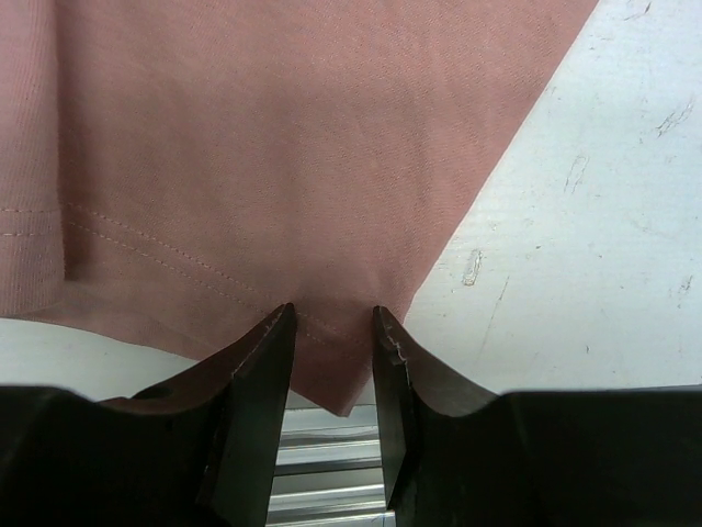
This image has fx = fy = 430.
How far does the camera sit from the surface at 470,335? The camera is 16.6 centimeters from the surface at 470,335.
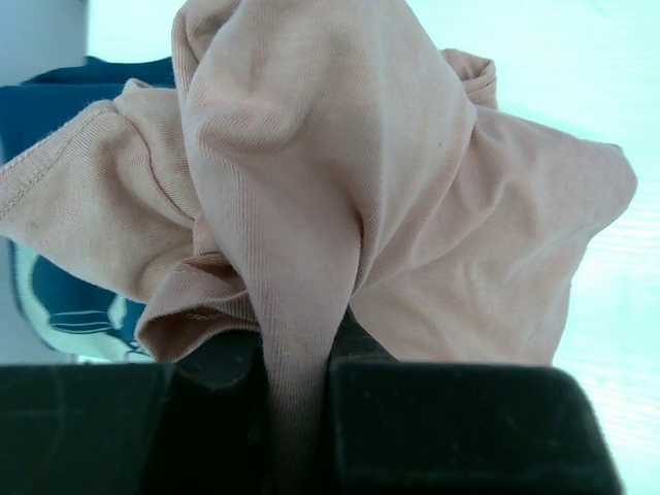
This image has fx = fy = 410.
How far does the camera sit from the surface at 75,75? The camera is 27.6 centimeters from the surface at 75,75.
